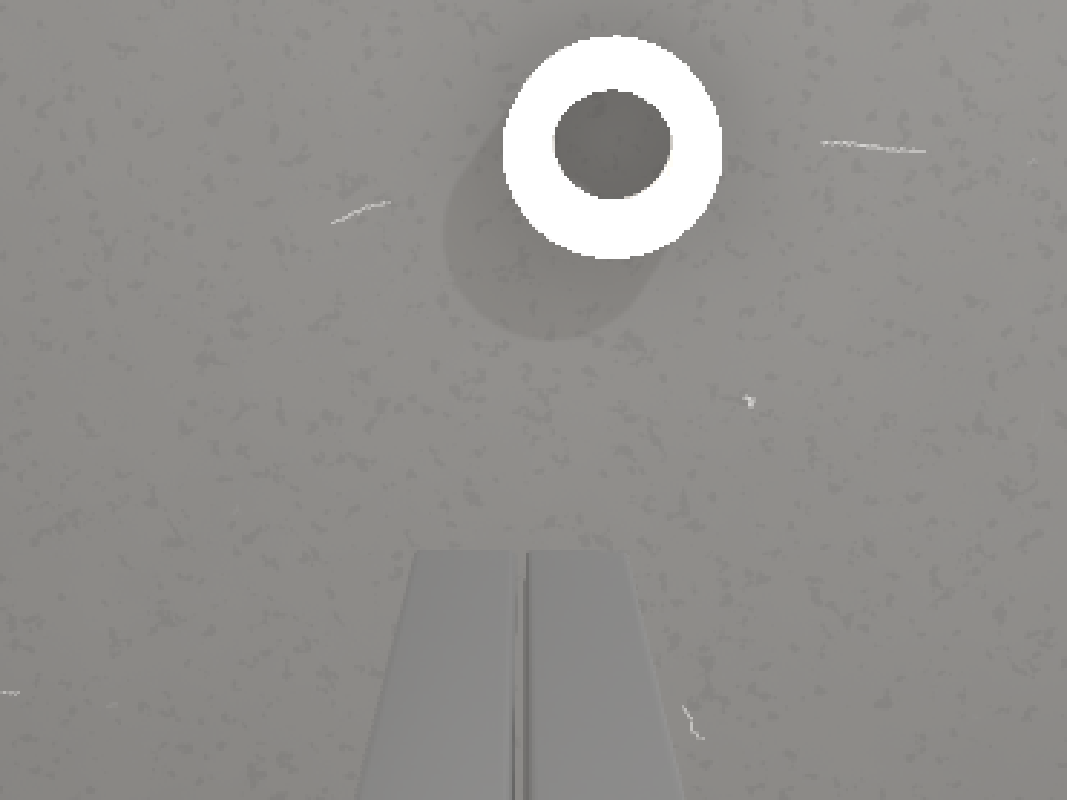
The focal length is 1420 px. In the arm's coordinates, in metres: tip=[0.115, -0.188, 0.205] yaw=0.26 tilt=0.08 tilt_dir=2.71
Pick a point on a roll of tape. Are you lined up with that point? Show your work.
Roll of tape: pixel (642, 208)
Where the gripper would land: (583, 165)
Offset right in the picture ~ 0.016 m
Offset up in the picture ~ -0.008 m
Picture right, in the arm's axes = (cos(yaw), sin(yaw)) = (cos(0.26), sin(0.26)) = (0.966, 0.257)
Picture up, in the arm's axes = (-sin(yaw), cos(yaw)) = (-0.257, 0.966)
Move = offset right * picture right + offset up * picture up = 0.016 * (0.966, 0.257) + (-0.008) * (-0.257, 0.966) = (0.018, -0.004) m
New position = tip + move = (0.115, -0.188) + (0.018, -0.004) = (0.133, -0.192) m
Distance to move = sqrt(0.018**2 + (-0.004)**2) = 0.018 m
Lined up (within 0.02 m)? 0.018 < 0.02, so yes
